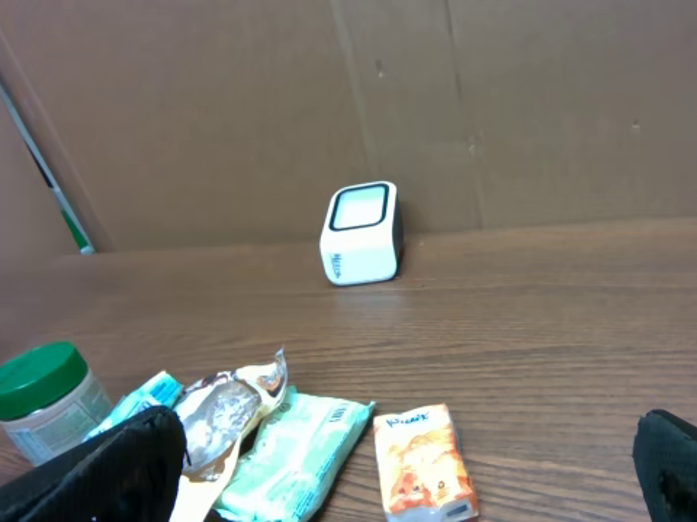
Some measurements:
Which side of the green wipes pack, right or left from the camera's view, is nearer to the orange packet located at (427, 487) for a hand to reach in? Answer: right
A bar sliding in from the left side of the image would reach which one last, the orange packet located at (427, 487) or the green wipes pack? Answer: the orange packet
